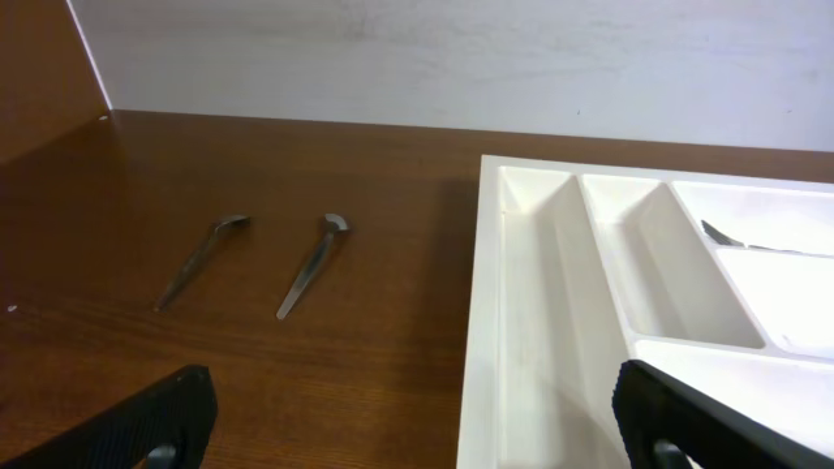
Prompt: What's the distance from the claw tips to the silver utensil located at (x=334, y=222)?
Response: Estimated at 13.1 inches.

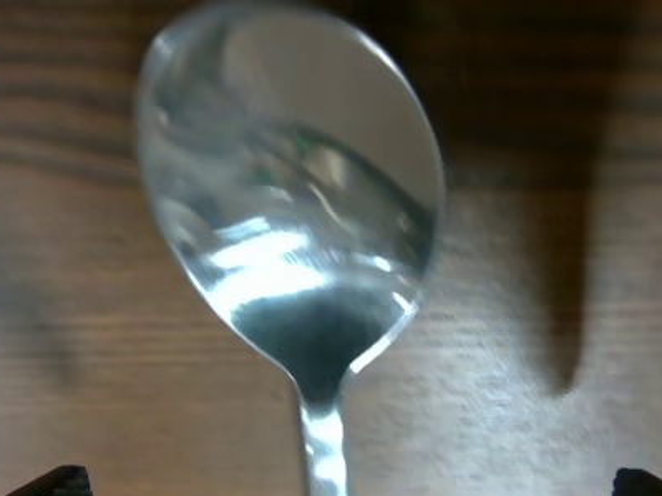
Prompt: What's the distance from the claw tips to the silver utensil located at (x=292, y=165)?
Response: Estimated at 2.2 inches.

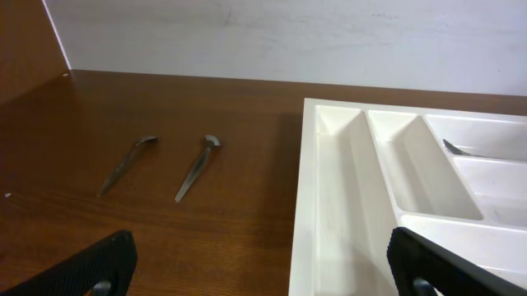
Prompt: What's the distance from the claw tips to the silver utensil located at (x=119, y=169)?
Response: Estimated at 13.0 inches.

